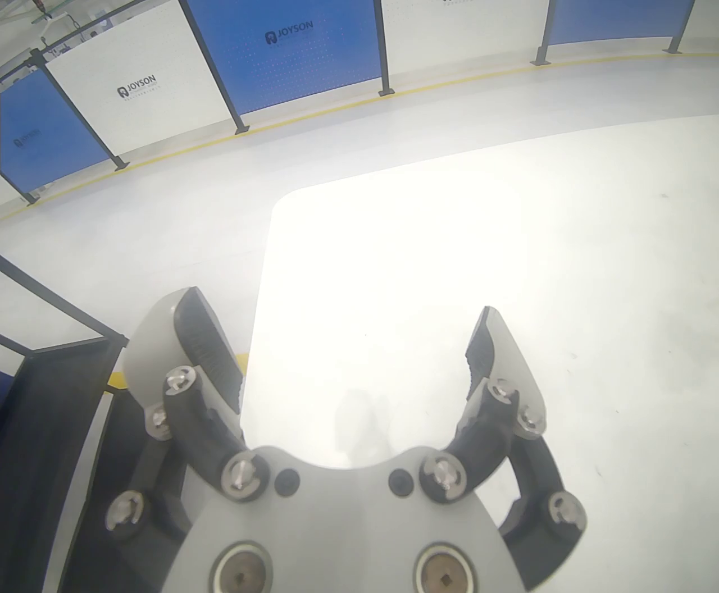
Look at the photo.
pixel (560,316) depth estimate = 24 cm
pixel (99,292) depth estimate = 154 cm
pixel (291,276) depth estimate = 34 cm
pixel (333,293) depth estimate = 31 cm
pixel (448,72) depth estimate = 250 cm
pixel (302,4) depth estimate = 198 cm
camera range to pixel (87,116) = 245 cm
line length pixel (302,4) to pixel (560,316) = 298 cm
